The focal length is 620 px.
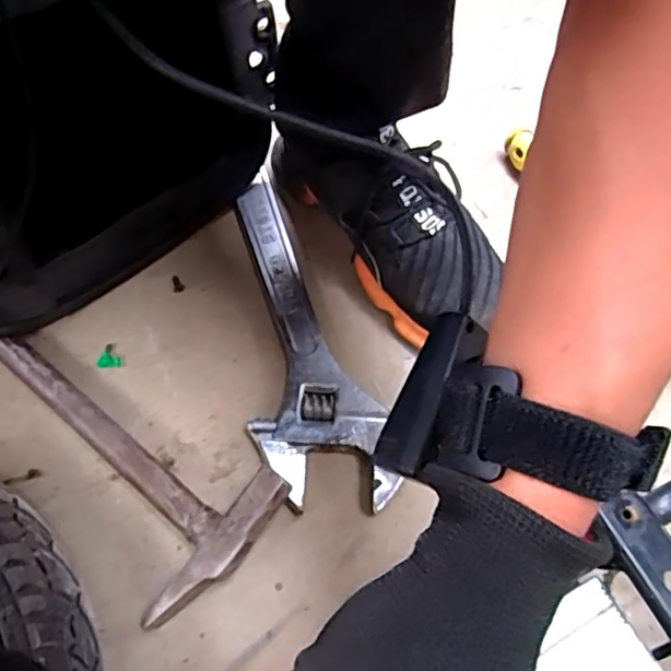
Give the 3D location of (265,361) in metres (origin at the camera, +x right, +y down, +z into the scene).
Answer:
(-0.056, 0.020, 0.492)

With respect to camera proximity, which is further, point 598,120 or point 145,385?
point 145,385

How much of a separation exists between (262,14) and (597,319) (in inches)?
14.86

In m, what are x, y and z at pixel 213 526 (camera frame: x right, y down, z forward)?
(-0.078, 0.122, 0.397)

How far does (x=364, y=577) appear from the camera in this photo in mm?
408

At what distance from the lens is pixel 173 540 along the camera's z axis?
42.4 centimetres

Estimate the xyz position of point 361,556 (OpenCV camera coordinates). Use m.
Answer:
(0.017, 0.149, 0.416)

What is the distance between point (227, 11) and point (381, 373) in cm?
28.5

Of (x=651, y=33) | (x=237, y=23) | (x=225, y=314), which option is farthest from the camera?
(x=225, y=314)

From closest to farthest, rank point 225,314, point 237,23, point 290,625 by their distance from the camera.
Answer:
point 290,625, point 237,23, point 225,314

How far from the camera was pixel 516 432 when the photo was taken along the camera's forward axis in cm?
18.3

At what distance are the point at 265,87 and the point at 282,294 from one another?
0.16 metres

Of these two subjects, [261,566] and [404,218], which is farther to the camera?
[404,218]

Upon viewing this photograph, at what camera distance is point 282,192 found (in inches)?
22.06

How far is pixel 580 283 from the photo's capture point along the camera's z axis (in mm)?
177

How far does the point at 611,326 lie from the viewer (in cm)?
17.5

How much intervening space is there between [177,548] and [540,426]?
0.32 meters

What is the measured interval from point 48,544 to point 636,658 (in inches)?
13.00

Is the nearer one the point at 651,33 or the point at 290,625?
the point at 651,33

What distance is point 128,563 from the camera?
422 millimetres

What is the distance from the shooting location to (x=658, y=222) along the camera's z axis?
17.2cm

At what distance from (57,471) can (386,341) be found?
0.26m

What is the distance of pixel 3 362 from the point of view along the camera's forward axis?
18.73 inches
